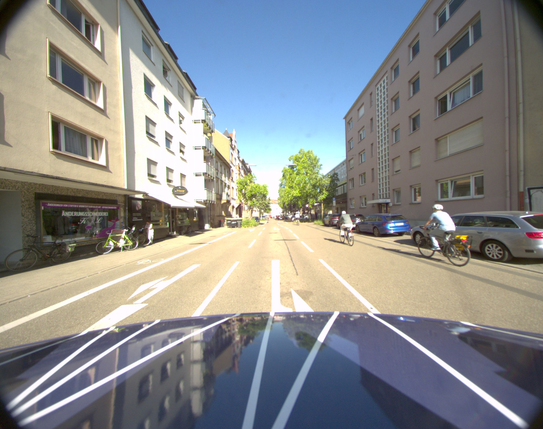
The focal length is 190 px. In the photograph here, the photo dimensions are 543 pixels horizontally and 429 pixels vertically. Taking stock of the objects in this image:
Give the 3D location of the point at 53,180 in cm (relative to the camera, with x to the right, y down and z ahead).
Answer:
(-710, -115, 617)

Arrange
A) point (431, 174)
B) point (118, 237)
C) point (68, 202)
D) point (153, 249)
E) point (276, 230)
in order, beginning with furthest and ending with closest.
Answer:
1. point (276, 230)
2. point (431, 174)
3. point (153, 249)
4. point (118, 237)
5. point (68, 202)

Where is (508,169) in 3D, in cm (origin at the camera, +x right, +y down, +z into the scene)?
(1082, -215, 874)

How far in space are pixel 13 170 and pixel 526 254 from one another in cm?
1515

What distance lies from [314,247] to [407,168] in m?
11.8

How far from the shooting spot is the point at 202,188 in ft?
64.4

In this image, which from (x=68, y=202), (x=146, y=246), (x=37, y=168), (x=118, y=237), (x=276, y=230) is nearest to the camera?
(x=37, y=168)

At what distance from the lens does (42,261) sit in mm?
6436

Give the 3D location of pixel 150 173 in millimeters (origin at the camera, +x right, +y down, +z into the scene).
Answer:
(-8272, -2922, 12959)

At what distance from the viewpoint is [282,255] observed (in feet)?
25.9

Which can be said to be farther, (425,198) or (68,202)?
(425,198)

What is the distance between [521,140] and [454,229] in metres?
7.52

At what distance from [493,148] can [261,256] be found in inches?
490

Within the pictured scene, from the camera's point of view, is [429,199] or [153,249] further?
[429,199]

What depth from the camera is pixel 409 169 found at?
50.2ft

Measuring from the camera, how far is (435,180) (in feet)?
41.9

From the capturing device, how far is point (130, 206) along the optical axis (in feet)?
35.6

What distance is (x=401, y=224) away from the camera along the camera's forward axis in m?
11.2

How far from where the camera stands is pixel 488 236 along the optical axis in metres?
5.82

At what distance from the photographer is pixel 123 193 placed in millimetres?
9235

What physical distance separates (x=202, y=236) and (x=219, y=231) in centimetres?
490

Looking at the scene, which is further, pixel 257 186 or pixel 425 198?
pixel 257 186

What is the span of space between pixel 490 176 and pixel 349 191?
18.1m
